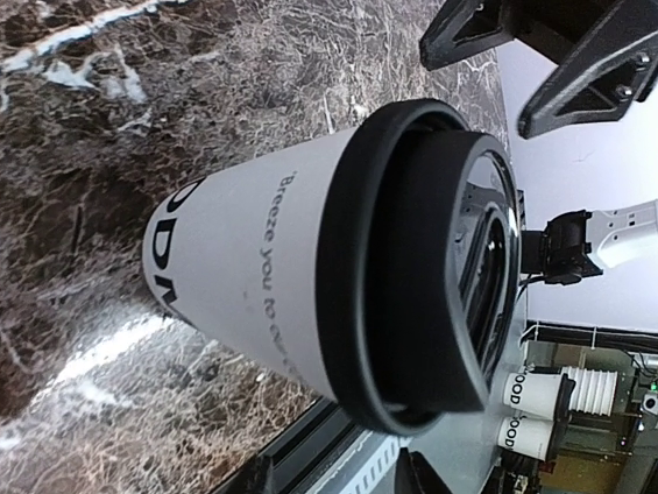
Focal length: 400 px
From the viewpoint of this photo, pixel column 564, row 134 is sixty-one centimetres away.
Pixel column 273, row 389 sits twenty-one centimetres from the camera.
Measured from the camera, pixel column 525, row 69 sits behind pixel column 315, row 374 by fifty-three centimetres.
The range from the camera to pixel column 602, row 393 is sixty-one centimetres.
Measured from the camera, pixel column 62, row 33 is eleven centimetres away.
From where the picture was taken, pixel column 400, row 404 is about eight centimetres away.
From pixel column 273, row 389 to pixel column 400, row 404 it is fourteen centimetres.
